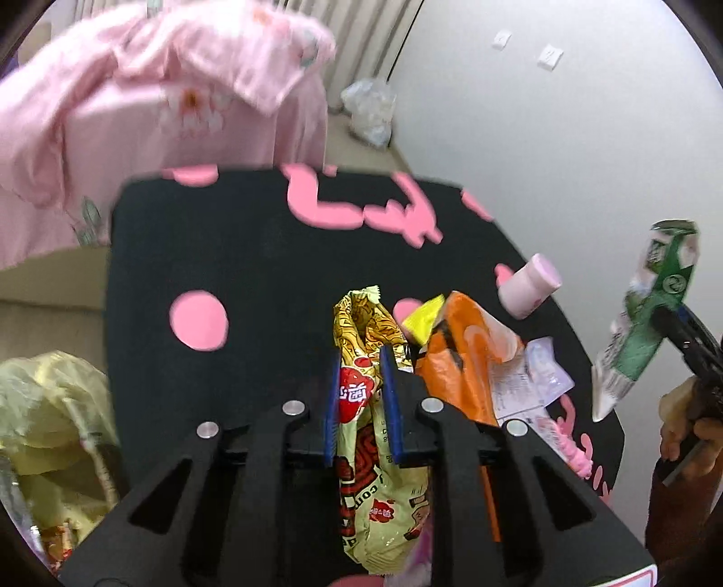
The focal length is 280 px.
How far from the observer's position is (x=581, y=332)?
59.1cm

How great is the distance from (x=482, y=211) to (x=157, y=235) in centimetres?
48.1

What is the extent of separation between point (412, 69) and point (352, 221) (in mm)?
1744

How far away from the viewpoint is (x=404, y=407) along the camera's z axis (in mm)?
78

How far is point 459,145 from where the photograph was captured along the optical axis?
1.054 meters

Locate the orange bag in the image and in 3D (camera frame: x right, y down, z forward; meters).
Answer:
(460,361), at (0.051, 0.036, 0.128)

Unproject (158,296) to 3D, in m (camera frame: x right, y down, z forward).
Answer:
(-0.135, 0.005, 0.152)

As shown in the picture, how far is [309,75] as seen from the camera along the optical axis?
31.6 centimetres

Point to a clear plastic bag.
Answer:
(368, 108)

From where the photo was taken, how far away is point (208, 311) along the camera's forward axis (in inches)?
6.41

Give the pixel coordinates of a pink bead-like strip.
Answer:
(569, 444)

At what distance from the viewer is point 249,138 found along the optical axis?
0.304 metres

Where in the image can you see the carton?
(646, 316)

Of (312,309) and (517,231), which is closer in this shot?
(312,309)

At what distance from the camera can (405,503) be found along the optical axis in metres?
0.084

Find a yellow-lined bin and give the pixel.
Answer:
(49, 415)

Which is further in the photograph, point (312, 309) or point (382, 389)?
point (312, 309)

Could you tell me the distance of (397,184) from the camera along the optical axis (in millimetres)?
368

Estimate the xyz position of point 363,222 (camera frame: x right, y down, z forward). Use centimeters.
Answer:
(0.6, -6.8, 28.1)

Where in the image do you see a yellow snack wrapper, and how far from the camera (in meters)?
(368,406), 0.102 meters

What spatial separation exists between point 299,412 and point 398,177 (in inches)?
14.71

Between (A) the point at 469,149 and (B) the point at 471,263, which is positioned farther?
(A) the point at 469,149

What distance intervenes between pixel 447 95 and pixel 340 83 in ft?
3.172
